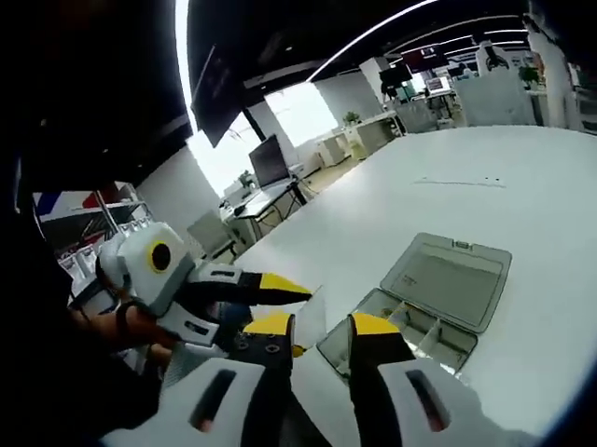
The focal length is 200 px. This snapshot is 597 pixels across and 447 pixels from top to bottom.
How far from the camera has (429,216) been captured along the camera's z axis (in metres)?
0.379

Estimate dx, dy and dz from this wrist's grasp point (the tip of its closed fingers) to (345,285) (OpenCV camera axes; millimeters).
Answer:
(48, 55, 229)

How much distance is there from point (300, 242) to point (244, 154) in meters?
4.252

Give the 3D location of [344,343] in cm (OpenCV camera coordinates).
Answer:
(4.3, 16.5, 24.1)

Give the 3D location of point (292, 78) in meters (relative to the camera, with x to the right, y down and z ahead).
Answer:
(-0.584, -3.996, 4.178)

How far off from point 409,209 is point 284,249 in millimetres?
394

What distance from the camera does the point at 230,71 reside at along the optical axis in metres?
0.573

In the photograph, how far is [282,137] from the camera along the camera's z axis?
4.561m

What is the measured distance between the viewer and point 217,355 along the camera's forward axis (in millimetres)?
112

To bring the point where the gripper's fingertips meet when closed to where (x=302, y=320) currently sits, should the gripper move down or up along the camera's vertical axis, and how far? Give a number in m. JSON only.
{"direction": "down", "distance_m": 0.019}

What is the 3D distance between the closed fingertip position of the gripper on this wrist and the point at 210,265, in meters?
0.131

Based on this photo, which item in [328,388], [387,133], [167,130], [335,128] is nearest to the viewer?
[328,388]

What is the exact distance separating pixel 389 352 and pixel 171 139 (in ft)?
17.017

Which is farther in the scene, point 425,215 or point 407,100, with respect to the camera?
point 407,100

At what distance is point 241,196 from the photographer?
8.804 feet

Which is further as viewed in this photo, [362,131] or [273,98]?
[273,98]

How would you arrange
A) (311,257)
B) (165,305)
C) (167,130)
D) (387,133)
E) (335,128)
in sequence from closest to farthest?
(165,305), (311,257), (167,130), (387,133), (335,128)

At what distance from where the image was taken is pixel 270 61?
3082mm

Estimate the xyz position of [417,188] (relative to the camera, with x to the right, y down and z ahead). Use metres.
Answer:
(0.295, -0.109, 0.501)

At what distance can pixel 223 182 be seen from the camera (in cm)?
406.4

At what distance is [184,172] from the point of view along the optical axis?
366.4cm

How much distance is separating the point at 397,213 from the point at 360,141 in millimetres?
3910

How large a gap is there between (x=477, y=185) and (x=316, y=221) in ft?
1.679

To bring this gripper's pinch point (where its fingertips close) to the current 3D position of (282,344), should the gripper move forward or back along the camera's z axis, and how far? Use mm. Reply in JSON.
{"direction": "back", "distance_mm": 54}

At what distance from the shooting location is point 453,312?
0.165m

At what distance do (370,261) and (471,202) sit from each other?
267 millimetres

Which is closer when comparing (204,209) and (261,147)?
(261,147)
